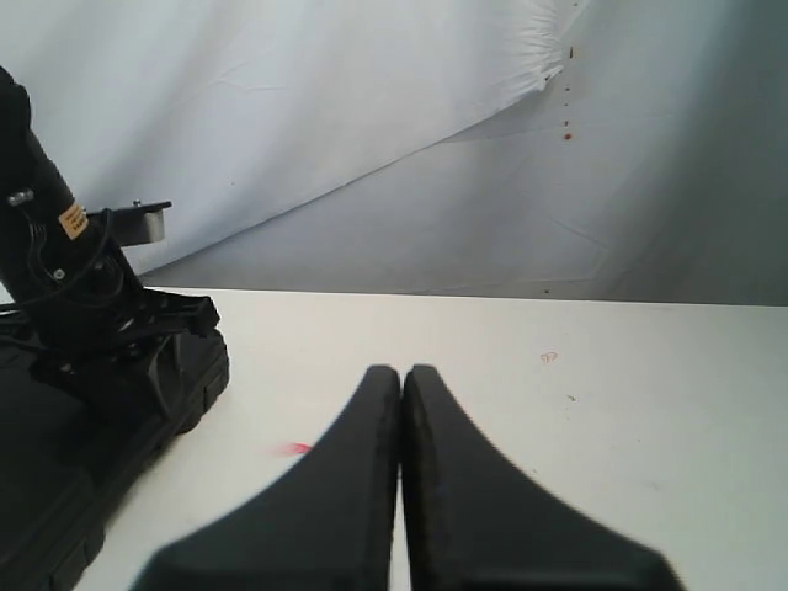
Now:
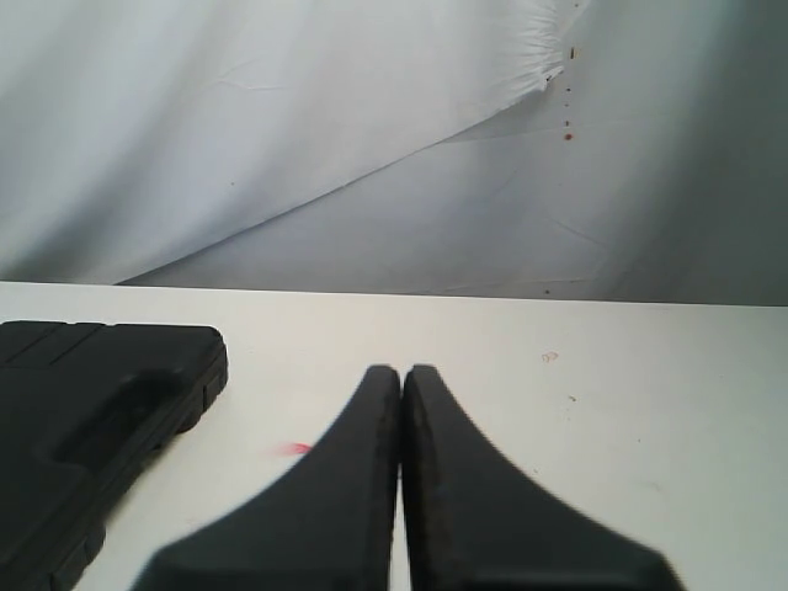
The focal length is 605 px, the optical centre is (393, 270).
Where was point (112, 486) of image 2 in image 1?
[113, 488]
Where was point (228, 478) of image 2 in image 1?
[228, 479]
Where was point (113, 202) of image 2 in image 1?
[113, 202]
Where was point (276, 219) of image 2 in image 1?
[276, 219]
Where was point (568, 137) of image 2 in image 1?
[567, 137]
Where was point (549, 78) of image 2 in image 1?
[548, 77]
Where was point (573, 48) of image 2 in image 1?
[572, 48]
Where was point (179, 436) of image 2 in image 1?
[179, 437]
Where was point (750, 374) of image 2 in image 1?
[749, 374]
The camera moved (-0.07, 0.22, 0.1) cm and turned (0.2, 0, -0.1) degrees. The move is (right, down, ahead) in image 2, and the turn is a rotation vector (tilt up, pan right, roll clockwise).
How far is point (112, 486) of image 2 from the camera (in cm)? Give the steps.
Same point in image 1: (113, 488)
Lens distortion: small
Without the rotation = (113, 488) rotated by (-0.2, 0, 0.1) degrees = (112, 490)
Shift in y = 490 - 486 = 4 px, too small to triangulate
Depth ≈ 36.4 cm
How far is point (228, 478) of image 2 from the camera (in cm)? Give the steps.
Same point in image 1: (228, 479)
Lens distortion: small
Without the rotation = (228, 479) rotated by (-0.2, 0, 0.1) degrees = (227, 481)
Shift in y = 481 - 478 = 3 px, too small to triangulate
Depth ≈ 44.0 cm
